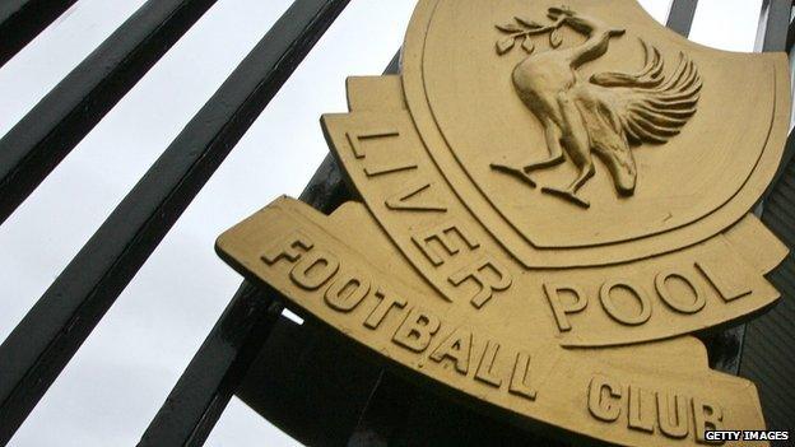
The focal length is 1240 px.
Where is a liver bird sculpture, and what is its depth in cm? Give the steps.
Pixel: (596, 103)
Edge pixels: (497, 50), (675, 134)
Size in pixels = √((675 − 497)² + (134 − 50)²) = 197 px
True size ≈ 23.0 cm
Distance from the camera = focal length × true size / size in pixels = 1240 × 23.0 / 197 = 144.8 cm
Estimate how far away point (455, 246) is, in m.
1.247
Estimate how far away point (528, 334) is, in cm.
119.2
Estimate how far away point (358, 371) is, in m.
1.251
